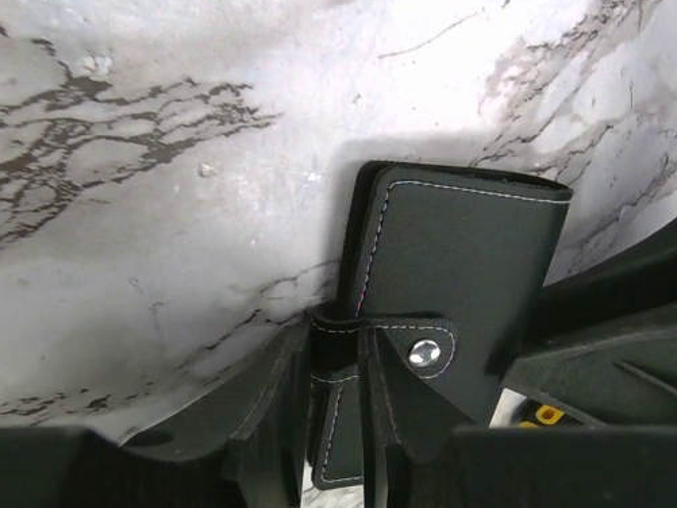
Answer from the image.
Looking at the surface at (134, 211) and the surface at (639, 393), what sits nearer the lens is the surface at (134, 211).
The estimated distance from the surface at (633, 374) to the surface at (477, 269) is 6.4 centimetres.
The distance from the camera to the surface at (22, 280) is 10.6 centimetres.
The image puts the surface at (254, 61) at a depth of 11.6 centimetres.
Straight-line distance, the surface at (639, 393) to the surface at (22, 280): 17.6 centimetres.
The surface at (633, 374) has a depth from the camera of 16.4 centimetres.
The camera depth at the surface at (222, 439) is 7.0 centimetres.
